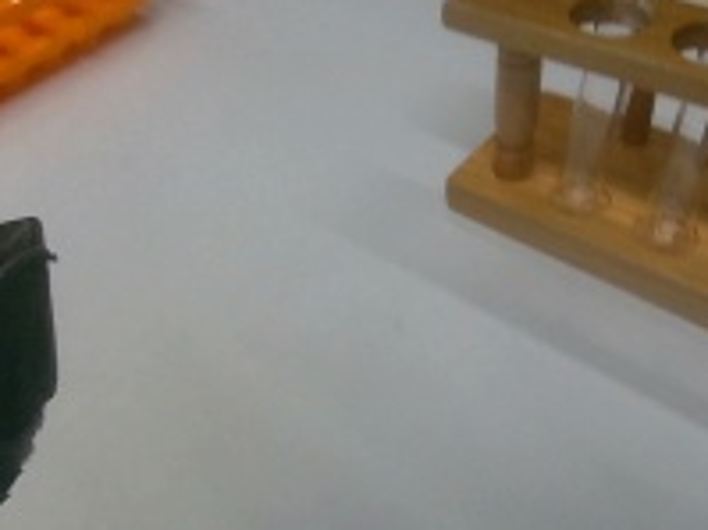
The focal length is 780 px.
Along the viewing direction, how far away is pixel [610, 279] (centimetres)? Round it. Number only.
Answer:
25
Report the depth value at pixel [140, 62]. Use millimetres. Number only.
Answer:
385
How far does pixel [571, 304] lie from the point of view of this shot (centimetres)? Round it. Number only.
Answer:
25
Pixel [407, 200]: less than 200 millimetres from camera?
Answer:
no
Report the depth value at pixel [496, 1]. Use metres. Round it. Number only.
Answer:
0.22
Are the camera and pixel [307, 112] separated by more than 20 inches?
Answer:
no
